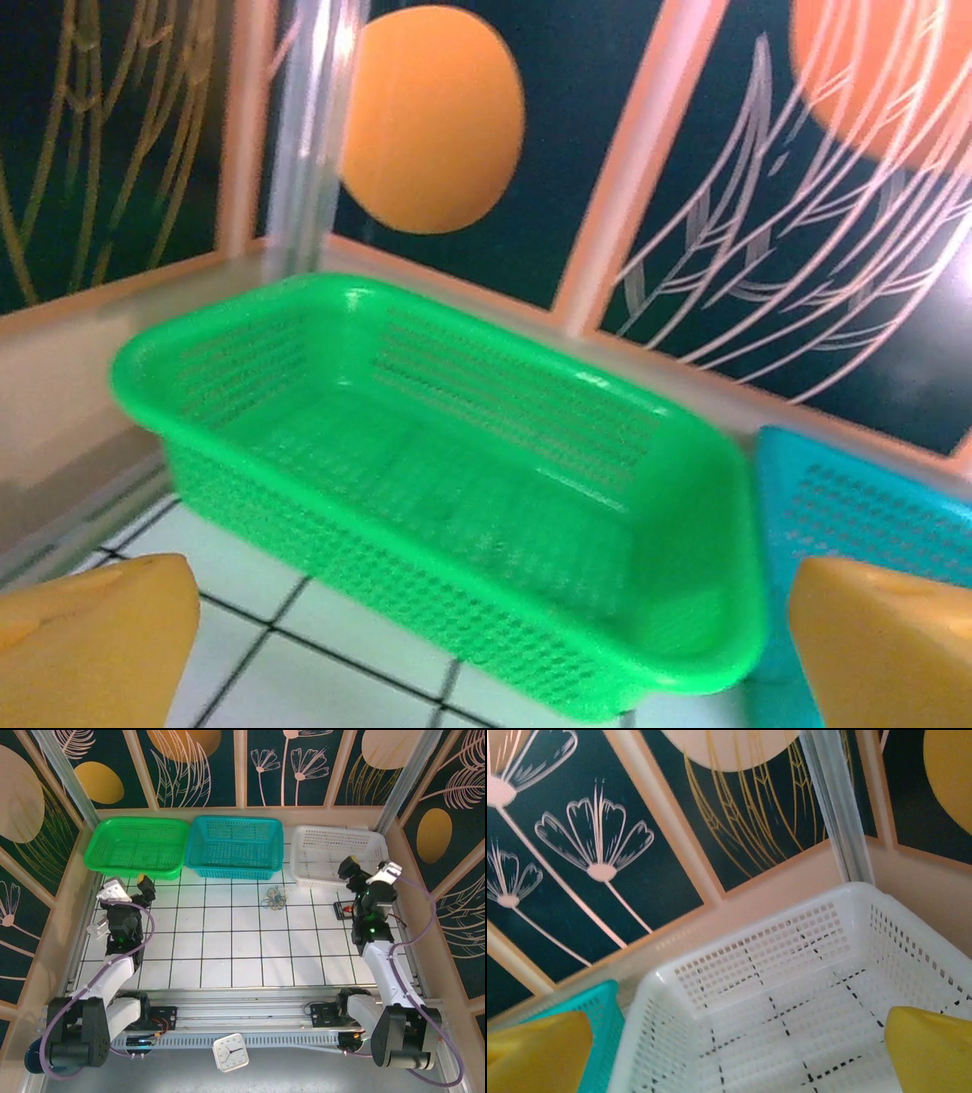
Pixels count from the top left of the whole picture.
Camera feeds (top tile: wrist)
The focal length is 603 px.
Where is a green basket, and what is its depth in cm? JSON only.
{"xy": [456, 485], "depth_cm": 45.7}
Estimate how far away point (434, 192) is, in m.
0.516
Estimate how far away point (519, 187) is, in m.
0.495
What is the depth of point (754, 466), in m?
0.414
